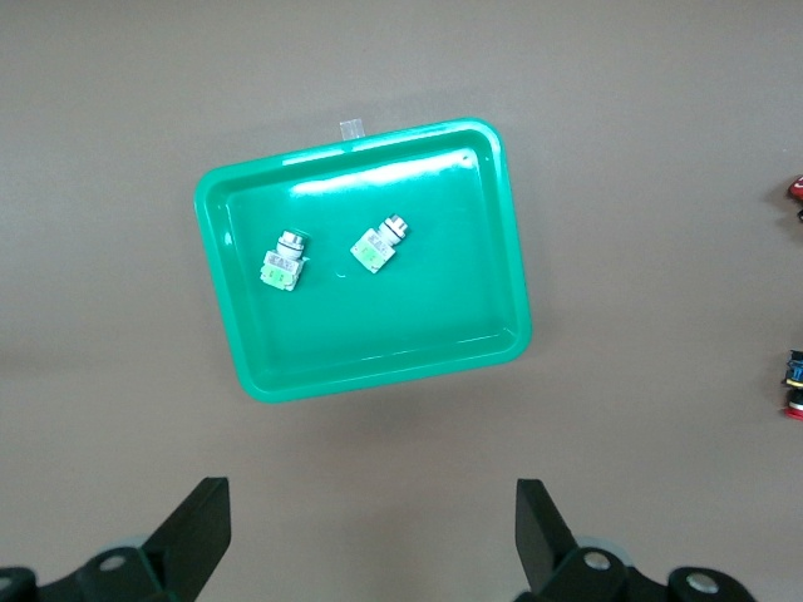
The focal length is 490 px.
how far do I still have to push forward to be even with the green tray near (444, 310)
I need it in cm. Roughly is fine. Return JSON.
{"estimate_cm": 40}

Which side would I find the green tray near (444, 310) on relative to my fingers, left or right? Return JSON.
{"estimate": "right"}

